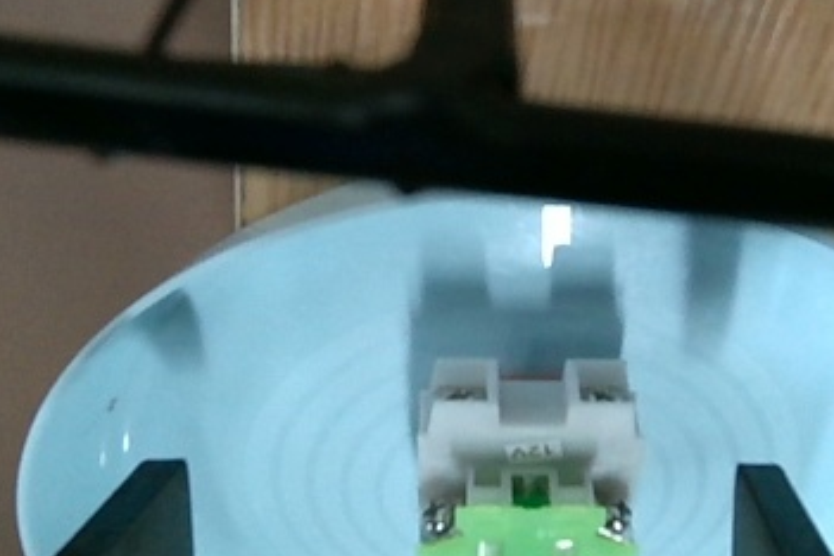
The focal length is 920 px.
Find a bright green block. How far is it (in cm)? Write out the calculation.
Position in the image: (516, 547)
Opposite edges: (419, 546), (635, 546)
Apparent span = 635 - 419 = 216 px
Physical span: about 3.6 cm
Distance from the camera = focal length * physical span / apparent span = 920 * 3.6 / 216 = 15.3 cm
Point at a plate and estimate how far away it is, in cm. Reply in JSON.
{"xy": [775, 345], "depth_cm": 16.4}
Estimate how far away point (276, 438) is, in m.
0.180
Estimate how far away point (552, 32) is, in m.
0.131
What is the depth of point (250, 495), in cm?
19.0
